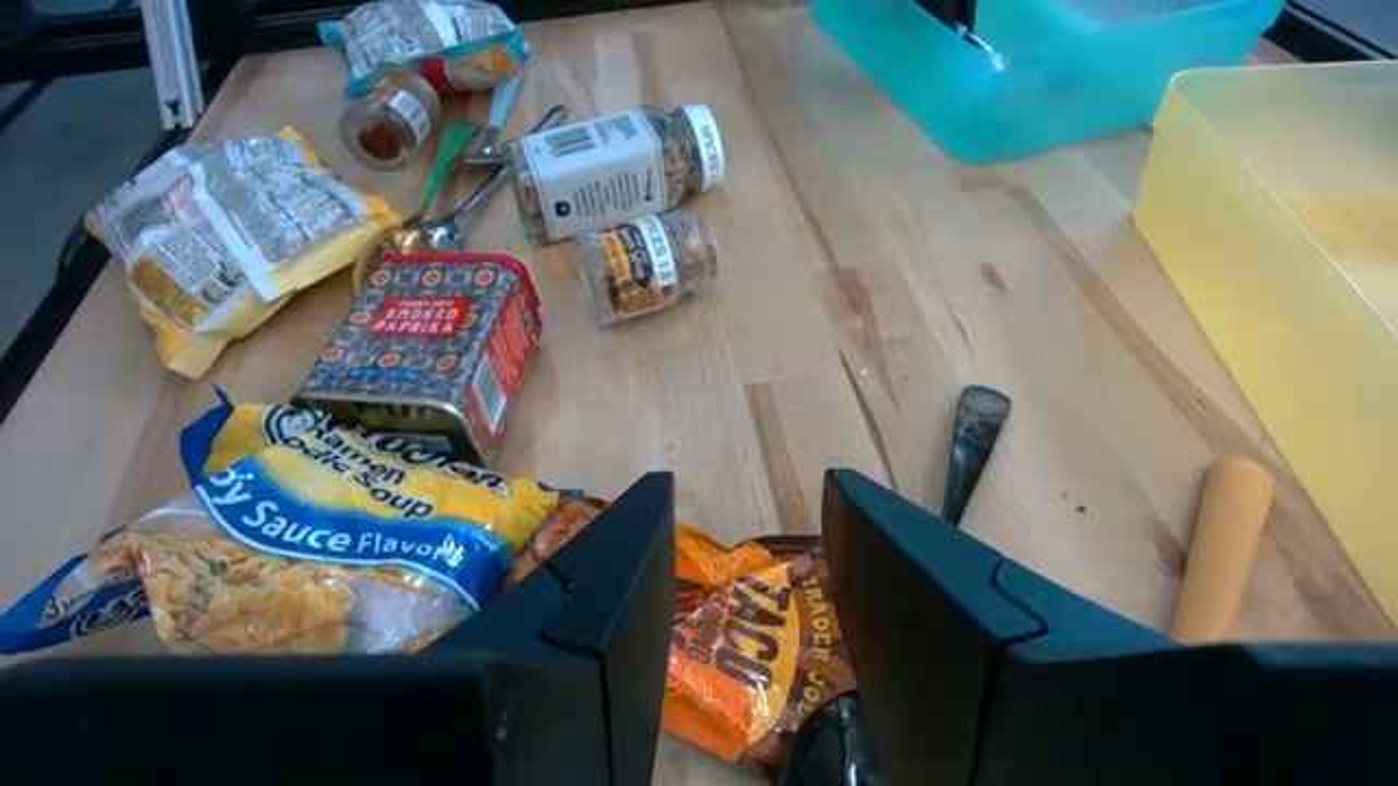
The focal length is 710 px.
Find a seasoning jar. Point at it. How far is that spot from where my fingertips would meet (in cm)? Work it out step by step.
Where the fingertips would meet: at (764, 510), depth ≈ 10.9 cm
Seasoning jar: at (603, 171), depth ≈ 34.6 cm
Forward = object depth − fingertip depth = 34.6 − 10.9 = 23.7 cm
Right of the fingertips ≈ -5.5 cm
Down from the fingertips ≈ -12.5 cm
Total distance = √(forward² + right² + down²) = √(23.7² + (-5.5)² + (-12.5)²) = 27.4 cm
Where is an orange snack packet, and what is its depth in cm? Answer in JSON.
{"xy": [759, 662], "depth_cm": 21.0}
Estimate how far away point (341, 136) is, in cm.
41.8
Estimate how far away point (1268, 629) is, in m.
0.218
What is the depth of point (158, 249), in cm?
31.2
